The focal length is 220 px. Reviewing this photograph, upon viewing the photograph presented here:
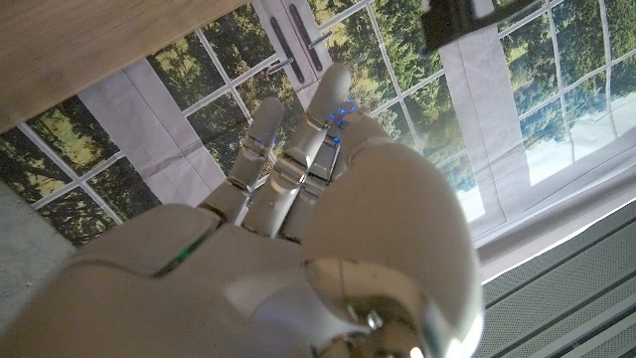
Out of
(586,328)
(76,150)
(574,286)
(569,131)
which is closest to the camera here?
(76,150)

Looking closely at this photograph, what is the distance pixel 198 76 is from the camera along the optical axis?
0.464 m

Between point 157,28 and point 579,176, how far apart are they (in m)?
1.086

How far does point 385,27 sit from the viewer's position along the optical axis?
19.29 inches

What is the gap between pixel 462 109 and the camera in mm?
559

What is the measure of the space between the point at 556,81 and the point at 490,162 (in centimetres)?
23.8

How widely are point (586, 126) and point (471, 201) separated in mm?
358

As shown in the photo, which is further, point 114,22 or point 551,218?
point 551,218

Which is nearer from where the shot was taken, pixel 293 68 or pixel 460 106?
pixel 293 68

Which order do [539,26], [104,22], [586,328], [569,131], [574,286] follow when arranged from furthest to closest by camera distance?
[574,286]
[586,328]
[569,131]
[539,26]
[104,22]

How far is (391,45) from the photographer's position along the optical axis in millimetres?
502

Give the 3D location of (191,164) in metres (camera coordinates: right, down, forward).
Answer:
(-0.299, -0.048, 0.508)

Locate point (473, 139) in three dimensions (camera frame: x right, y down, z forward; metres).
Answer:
(0.397, -0.115, 0.583)

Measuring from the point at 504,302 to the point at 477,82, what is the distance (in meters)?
1.189

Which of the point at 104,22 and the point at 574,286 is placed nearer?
the point at 104,22

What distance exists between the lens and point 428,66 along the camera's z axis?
52.2cm

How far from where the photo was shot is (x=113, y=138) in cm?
47.1

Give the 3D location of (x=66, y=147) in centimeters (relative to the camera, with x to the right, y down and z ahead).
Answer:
(-53.0, -7.5, 46.1)

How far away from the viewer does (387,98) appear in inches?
20.90

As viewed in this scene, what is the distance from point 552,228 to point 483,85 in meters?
0.456

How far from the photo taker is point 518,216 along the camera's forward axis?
0.660 metres

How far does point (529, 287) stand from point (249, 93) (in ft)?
5.250

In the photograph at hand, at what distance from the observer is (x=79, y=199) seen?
48.8 centimetres
